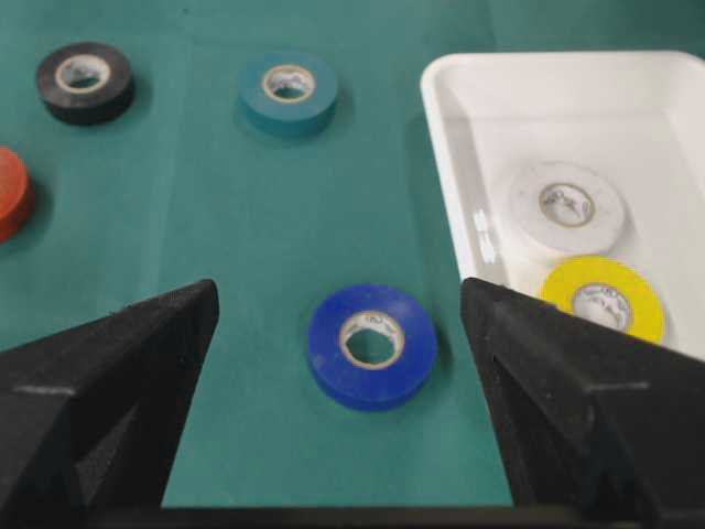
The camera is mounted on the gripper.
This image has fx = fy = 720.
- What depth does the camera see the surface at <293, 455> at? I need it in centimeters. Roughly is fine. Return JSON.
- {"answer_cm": 39}
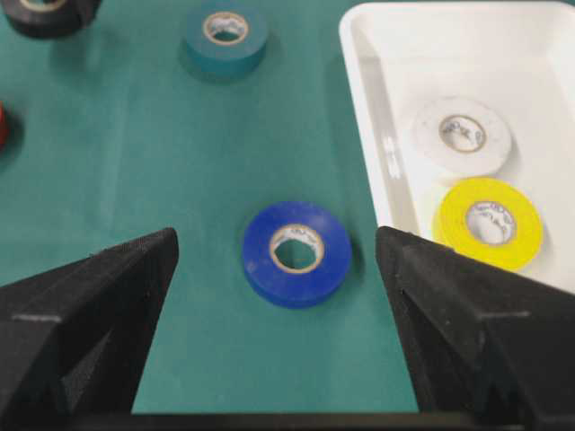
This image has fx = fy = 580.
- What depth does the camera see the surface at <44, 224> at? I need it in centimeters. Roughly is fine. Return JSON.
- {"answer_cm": 40}
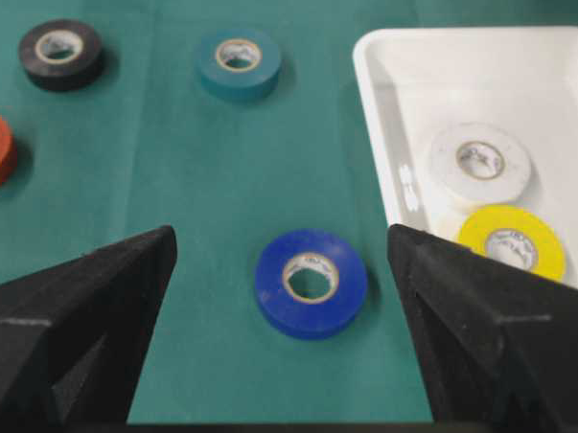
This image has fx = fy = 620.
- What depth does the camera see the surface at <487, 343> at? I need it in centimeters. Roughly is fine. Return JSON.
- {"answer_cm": 9}
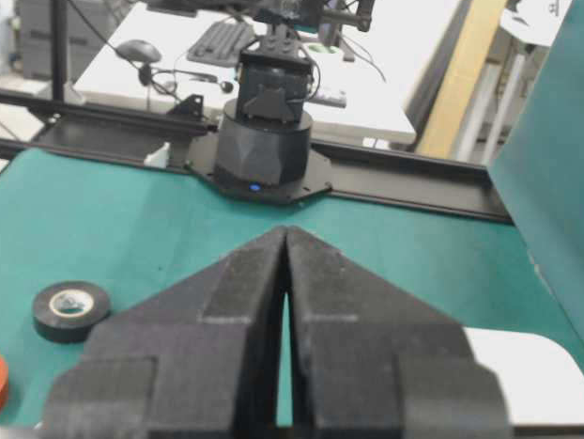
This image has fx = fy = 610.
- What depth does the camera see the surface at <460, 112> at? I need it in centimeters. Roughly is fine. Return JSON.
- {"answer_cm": 245}
